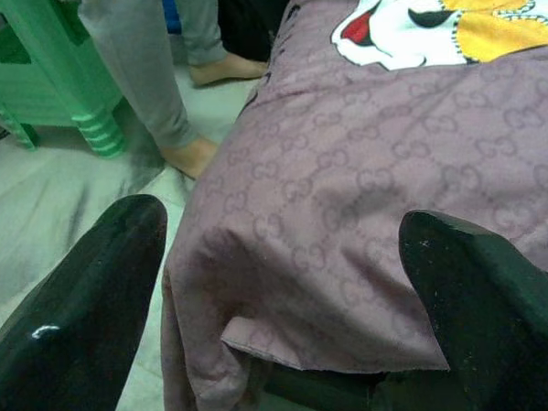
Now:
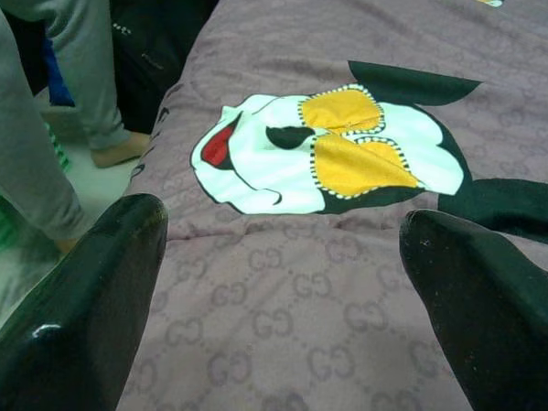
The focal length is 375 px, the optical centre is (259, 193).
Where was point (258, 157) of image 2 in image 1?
[399, 34]
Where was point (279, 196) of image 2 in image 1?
[424, 58]
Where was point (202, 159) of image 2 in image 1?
[343, 38]
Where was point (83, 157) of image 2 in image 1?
[181, 79]
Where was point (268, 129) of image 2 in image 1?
[410, 10]
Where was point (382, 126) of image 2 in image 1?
[531, 6]
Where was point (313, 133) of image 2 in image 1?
[457, 11]
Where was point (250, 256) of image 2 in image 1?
[409, 88]
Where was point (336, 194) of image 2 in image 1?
[479, 60]
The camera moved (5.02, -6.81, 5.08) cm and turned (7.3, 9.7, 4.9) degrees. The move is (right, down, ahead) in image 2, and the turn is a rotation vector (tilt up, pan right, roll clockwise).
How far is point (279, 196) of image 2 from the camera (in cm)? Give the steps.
Same point in image 1: (424, 58)
Lens distortion: small
With the camera's turn undone = (424, 58) rotated by (-7.3, -9.7, -4.9) degrees = (339, 106)
Shift in y = 106 − 196 = -90 px
Pixels from centre = 106 − 193 = -87 px
Depth = (focal length × move down − pixels from centre × move ahead) / shift = (375 × (-6.81) − (-87) × 5.08) / (-90) = (-2553.75 − (-441.96)) / (-90) = -2111.79 / (-90) = 23.5 cm
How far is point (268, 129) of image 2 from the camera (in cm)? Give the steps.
Same point in image 1: (410, 10)
Lens distortion: small
With the camera's turn undone = (410, 10) rotated by (-7.3, -9.7, -4.9) degrees = (322, 65)
Shift in y = 65 − 129 = -64 px
Pixels from centre = 65 − 193 = -128 px
Depth = (focal length × move down − pixels from centre × move ahead) / shift = (375 × (-6.81) − (-128) × 5.08) / (-64) = (-2553.75 − (-650.24)) / (-64) = -1903.51 / (-64) = 29.7 cm
